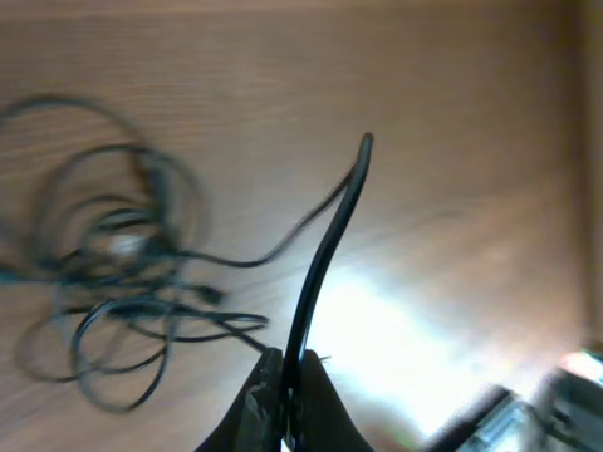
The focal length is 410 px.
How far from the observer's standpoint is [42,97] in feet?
0.949

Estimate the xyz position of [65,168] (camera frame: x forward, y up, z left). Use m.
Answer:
(0.301, 0.043, 0.175)

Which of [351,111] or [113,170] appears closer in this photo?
[113,170]

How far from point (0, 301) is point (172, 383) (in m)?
0.150

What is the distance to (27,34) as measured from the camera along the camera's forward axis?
0.925ft

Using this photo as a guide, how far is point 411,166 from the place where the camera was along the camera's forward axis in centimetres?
50.3

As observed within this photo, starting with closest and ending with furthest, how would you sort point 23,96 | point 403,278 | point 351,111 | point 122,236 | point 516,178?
1. point 23,96
2. point 122,236
3. point 351,111
4. point 403,278
5. point 516,178

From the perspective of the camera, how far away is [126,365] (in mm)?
335

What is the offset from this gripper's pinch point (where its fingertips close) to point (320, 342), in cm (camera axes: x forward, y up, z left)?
(35.2, -9.3, -2.3)

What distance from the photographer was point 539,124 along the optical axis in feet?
2.167

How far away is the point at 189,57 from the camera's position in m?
0.345

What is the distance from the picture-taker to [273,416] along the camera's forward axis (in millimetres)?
64

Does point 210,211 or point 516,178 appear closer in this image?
point 210,211

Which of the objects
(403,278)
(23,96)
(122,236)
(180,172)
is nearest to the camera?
(23,96)

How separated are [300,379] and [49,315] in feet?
0.970

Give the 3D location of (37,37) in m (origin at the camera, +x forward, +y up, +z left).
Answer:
(0.285, 0.134, 0.188)

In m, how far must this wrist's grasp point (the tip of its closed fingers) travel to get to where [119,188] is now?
0.276

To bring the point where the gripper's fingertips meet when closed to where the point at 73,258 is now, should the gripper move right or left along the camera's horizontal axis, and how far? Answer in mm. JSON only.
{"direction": "left", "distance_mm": 172}

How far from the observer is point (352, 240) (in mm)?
459

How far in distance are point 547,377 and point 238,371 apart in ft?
2.090

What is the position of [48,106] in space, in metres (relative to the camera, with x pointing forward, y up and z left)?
(0.292, 0.087, 0.183)

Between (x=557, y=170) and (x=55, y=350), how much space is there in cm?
76.7

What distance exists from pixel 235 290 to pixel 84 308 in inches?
5.03

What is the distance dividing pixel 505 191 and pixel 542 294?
22.2cm

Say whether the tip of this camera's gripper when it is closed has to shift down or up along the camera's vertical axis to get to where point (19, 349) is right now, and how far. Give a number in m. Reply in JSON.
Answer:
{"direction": "down", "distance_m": 0.056}

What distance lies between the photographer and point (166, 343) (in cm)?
35.2
